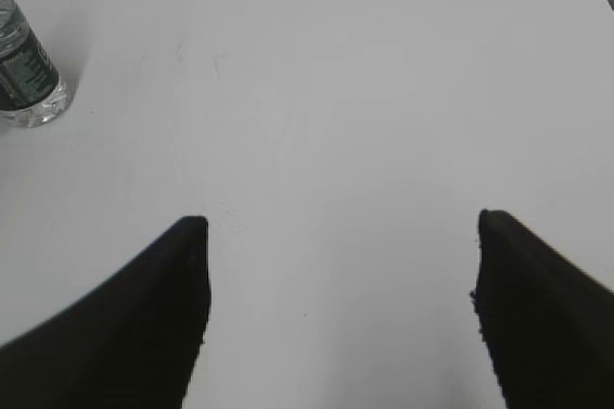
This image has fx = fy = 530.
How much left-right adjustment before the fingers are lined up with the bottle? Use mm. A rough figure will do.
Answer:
238 left
